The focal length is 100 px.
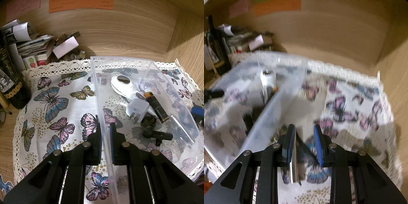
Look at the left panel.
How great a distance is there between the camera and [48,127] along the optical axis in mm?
162

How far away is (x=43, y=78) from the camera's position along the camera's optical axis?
0.225 m

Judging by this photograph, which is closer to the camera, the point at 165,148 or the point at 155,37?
the point at 165,148

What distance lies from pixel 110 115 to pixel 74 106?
78 mm

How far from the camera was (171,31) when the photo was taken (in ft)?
0.889

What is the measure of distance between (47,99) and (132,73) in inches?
9.16

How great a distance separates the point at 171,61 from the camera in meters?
0.358

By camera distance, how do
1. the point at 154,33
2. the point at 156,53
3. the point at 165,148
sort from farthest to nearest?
the point at 156,53
the point at 154,33
the point at 165,148

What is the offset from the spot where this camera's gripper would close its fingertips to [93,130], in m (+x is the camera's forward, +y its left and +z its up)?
(0.038, 0.022, -0.018)

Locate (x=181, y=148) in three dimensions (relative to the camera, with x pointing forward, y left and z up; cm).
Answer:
(14.2, -17.6, -10.4)

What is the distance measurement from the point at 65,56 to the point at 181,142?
37.7cm

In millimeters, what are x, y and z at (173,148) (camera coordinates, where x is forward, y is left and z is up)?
(145, -152, -100)

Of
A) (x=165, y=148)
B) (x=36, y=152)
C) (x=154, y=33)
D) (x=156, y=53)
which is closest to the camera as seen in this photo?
(x=36, y=152)

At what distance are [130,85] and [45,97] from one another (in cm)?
19.8

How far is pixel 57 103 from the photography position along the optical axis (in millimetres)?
199

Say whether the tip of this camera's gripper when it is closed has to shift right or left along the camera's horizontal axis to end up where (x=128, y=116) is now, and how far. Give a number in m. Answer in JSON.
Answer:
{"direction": "right", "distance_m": 0.049}

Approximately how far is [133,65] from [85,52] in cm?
18.7

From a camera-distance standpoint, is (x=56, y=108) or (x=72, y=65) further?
(x=72, y=65)

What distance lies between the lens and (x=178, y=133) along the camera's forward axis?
164mm

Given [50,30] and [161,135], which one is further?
[50,30]

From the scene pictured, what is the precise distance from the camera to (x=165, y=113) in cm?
16.2

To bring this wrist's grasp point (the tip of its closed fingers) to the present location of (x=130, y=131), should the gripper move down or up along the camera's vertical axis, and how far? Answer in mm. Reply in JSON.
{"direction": "down", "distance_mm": 22}

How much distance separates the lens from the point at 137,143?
0.515ft

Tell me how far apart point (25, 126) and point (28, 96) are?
0.087 m

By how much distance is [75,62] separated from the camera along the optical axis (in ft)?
0.780

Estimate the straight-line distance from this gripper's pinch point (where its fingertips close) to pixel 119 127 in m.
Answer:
0.055

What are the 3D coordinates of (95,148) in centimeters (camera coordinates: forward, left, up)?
(7.5, 0.5, -4.0)
